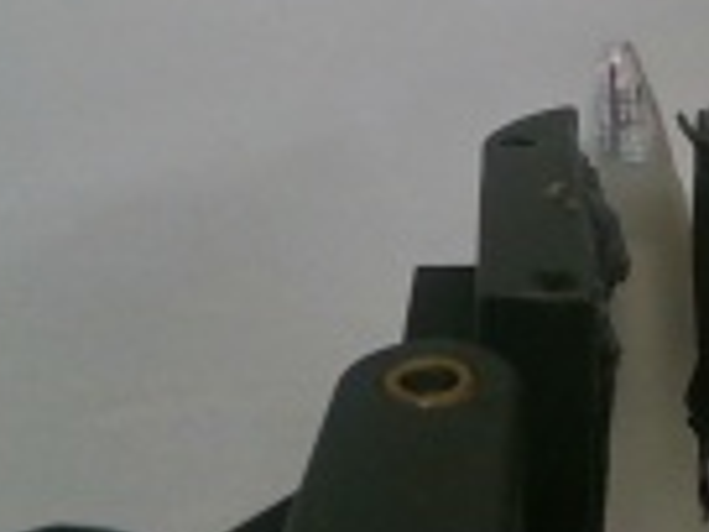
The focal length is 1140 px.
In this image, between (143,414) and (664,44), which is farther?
(664,44)

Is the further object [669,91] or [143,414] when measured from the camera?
[669,91]

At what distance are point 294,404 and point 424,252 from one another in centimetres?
2.8

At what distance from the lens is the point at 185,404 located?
0.433 ft

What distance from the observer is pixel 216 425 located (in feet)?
0.432

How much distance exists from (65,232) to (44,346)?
15 mm

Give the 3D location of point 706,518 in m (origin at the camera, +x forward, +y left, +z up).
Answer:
(0.084, -0.027, -0.019)

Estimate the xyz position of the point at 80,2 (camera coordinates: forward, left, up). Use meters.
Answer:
(0.157, 0.036, 0.036)

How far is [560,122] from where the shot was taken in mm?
101

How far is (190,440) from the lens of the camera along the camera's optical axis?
130mm

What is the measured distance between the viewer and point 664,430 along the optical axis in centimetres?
8.8

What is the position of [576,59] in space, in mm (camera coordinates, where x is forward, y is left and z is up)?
(174, -35, 32)

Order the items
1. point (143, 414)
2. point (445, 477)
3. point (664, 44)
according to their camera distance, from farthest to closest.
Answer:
point (664, 44)
point (143, 414)
point (445, 477)

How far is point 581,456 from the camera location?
79 mm

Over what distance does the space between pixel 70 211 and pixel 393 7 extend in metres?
0.059

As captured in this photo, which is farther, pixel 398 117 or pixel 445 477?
pixel 398 117

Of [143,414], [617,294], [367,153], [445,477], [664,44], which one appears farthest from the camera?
[664,44]

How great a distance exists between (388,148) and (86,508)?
0.203 feet

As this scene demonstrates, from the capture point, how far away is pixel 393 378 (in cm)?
7.3

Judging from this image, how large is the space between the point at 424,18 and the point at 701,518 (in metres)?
0.105

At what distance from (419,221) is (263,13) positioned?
0.039 m

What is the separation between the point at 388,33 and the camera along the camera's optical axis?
0.550ft

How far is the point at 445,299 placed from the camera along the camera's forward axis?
0.298 ft
